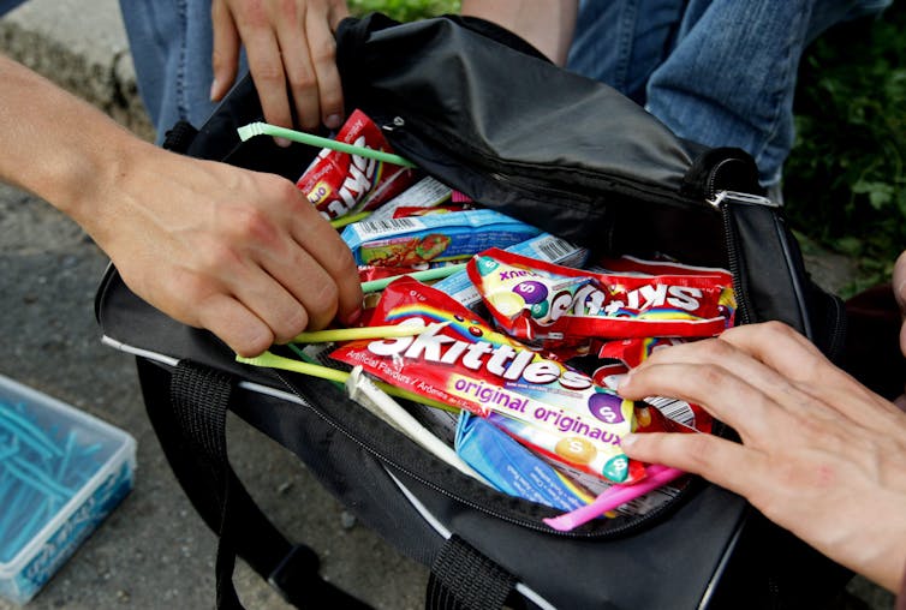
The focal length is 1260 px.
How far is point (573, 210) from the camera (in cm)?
61.8
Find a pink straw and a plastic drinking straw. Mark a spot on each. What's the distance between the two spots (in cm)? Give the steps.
Pink straw: pixel (614, 498), depth ≈ 51.3 cm
Plastic drinking straw: pixel (334, 376), depth ≈ 56.4 cm
Offset in the image plane ≈ 12.8 cm
Depth offset = 56.4 − 51.3 = 5.1 cm
Straight-line distance = √(offset in the image plane² + depth offset²) = √(12.8² + 5.1²) = 13.8 cm
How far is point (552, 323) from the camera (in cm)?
58.8
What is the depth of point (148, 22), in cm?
79.8
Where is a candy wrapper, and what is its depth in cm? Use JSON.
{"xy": [500, 381], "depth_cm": 55.5}
